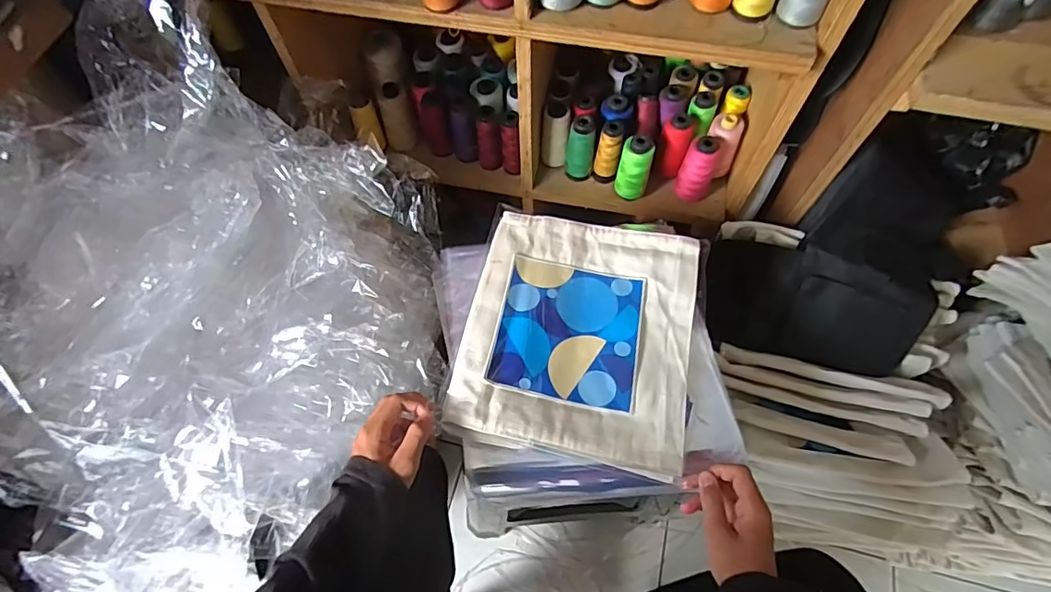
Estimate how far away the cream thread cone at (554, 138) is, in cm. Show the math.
Opposite edges: (559, 100), (550, 167)
Actual span ≈ 10.9 cm
Span in pixels = √((559 - 550)² + (167 - 100)²) = 68 px
Focal length ≈ 520 px
Depth = focal length · actual span / span in pixels = 520 · 10.9 / 68 = 83.4 cm
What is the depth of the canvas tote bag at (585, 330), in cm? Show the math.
Opposite edges: (451, 355), (687, 388)
Actual span ≈ 26.1 cm
Span in pixels = √((687 - 451)² + (388 - 355)²) = 238 px
Depth = focal length · actual span / span in pixels = 520 · 26.1 / 238 = 57.0 cm
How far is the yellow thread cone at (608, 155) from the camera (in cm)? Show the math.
Opposite edges: (615, 120), (600, 181)
Actual span ≈ 10.2 cm
Span in pixels = √((615 - 600)² + (181 - 120)²) = 63 px
Depth = focal length · actual span / span in pixels = 520 · 10.2 / 63 = 84.2 cm
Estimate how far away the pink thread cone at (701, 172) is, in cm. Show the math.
Opposite edges: (708, 135), (686, 201)
Actual span ≈ 10.9 cm
Span in pixels = √((708 - 686)² + (201 - 135)²) = 70 px
Depth = focal length · actual span / span in pixels = 520 · 10.9 / 70 = 81.0 cm
